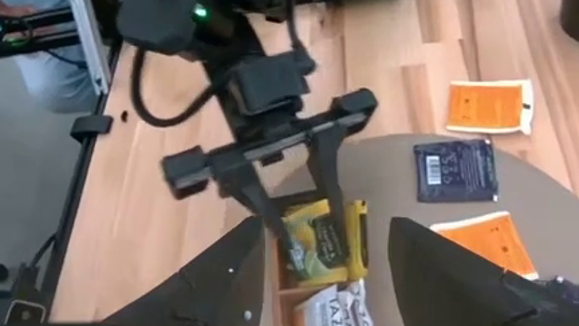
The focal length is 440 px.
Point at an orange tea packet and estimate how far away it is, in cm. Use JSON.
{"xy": [489, 103], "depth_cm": 45.7}
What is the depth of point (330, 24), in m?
0.572
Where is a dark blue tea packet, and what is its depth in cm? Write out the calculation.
Location: (457, 172)
Opposite edges: (417, 174), (494, 169)
Apparent size = sqrt((494 - 417)^2 + (174 - 169)^2) = 77 px
Real size: about 7.4 cm
Depth = focal length * real size / apparent size = 440 * 7.4 / 77 = 42.3 cm
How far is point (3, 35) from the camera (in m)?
0.699
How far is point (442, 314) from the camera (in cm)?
7.8
